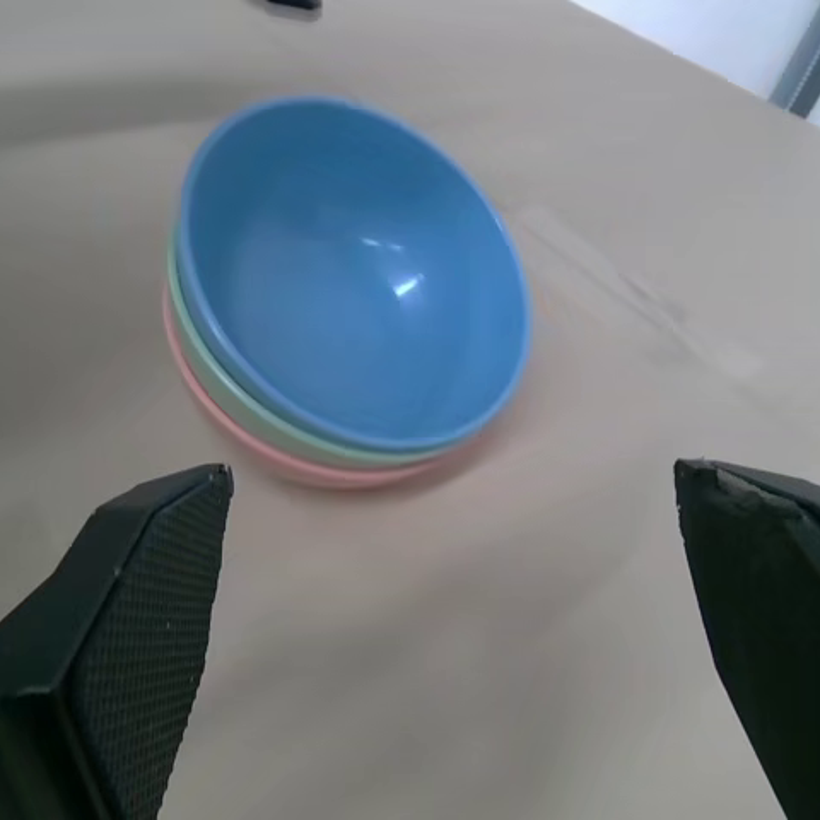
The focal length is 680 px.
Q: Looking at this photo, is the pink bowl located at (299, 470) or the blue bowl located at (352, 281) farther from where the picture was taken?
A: My answer is the blue bowl.
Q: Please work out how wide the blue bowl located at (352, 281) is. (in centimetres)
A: 14.3 cm, roughly.
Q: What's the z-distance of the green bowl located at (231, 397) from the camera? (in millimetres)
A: 221 mm, roughly.
